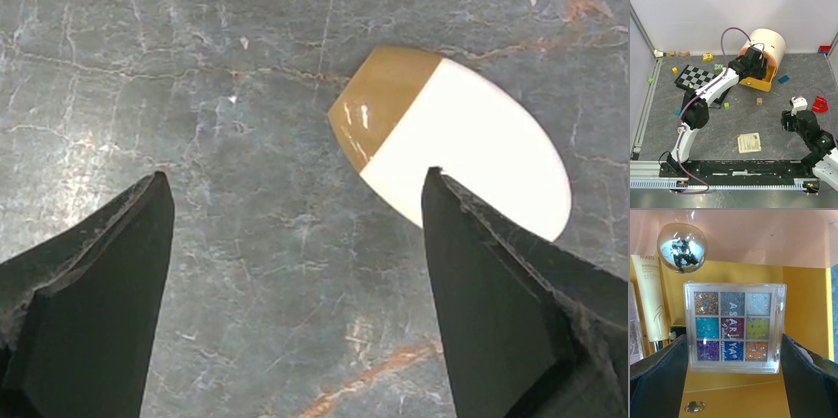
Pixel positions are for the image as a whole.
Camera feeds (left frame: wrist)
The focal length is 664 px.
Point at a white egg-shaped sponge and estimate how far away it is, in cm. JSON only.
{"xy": [459, 137], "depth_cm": 24.9}
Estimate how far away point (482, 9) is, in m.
0.279
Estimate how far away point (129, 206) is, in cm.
11.9
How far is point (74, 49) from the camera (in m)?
0.279
